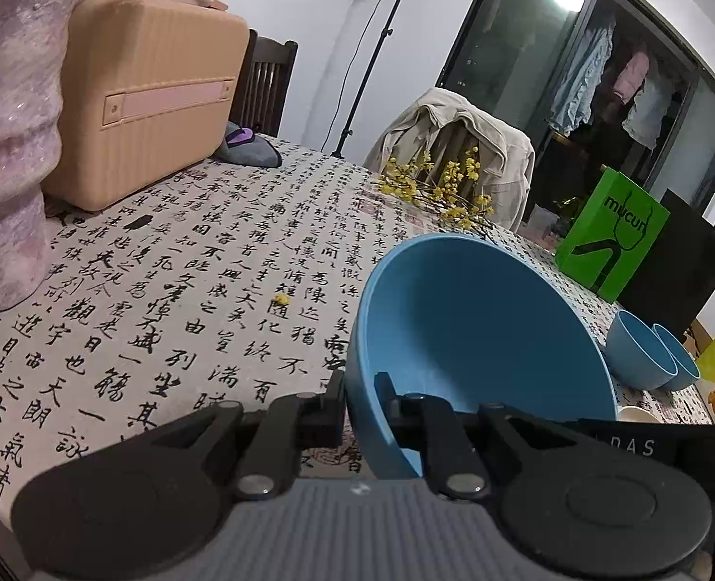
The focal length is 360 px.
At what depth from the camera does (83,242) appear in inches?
11.13

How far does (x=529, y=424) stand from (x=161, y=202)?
1.454ft

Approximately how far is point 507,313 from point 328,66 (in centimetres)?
190.6

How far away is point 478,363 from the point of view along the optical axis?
0.663 feet

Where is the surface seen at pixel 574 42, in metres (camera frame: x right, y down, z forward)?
(1.323, -1.530, 1.503)

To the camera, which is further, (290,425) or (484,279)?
(484,279)

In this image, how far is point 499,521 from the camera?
4.7cm

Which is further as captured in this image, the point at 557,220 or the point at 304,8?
the point at 557,220

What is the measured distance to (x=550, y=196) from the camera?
3315mm

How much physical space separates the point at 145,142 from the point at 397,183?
0.537m

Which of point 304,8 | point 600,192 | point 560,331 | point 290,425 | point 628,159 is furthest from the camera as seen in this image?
point 628,159

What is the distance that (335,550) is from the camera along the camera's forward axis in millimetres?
43

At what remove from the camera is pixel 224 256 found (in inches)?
13.83

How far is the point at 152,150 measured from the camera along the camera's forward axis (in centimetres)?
35.8

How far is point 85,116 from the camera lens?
0.231 metres

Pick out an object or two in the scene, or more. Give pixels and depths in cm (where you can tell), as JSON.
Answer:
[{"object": "green bag", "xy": [611, 236], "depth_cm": 65.6}, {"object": "peach case", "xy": [144, 91], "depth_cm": 28.6}, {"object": "pink vase", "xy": [15, 154]}, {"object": "black bag", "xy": [677, 259]}, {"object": "large blue bowl", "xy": [476, 332], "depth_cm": 20.1}]

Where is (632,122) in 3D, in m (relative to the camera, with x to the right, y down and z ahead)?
(2.395, -1.471, 2.185)

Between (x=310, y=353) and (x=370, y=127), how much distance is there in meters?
1.768
